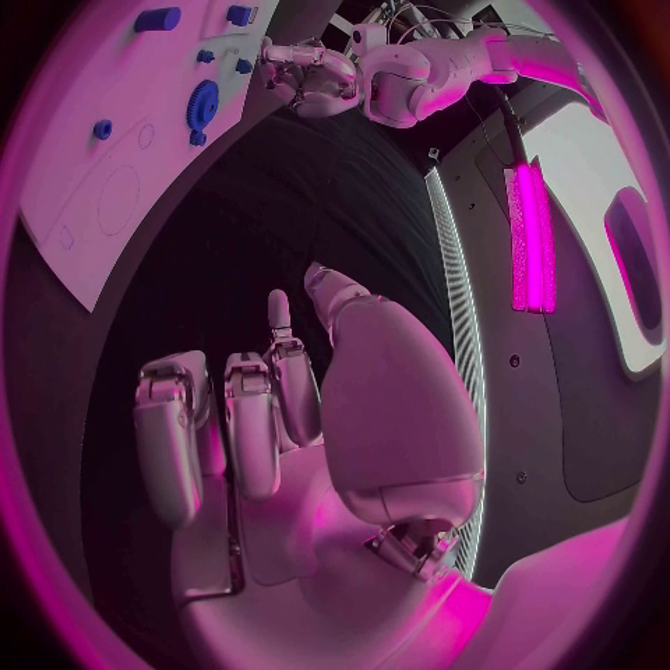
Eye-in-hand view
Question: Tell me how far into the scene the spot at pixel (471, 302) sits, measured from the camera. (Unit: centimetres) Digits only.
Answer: 127.9

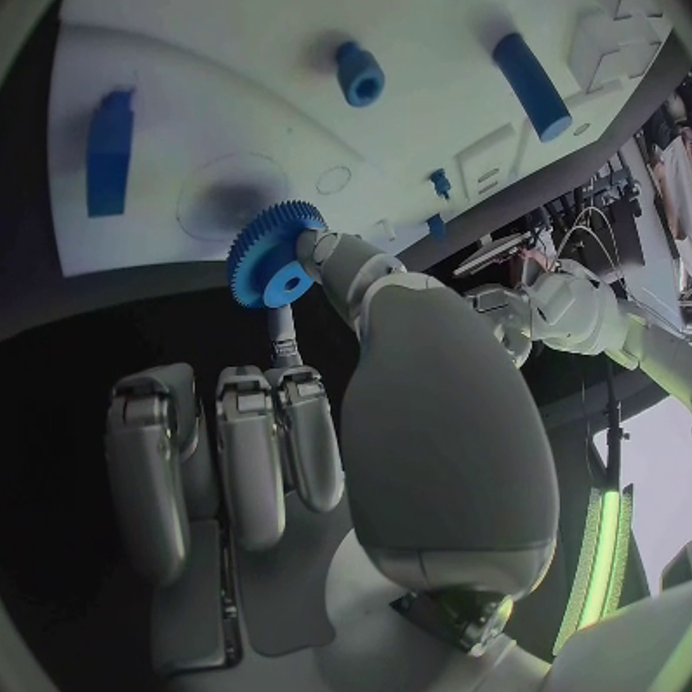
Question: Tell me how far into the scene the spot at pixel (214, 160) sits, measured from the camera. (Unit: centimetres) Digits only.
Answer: 8.1

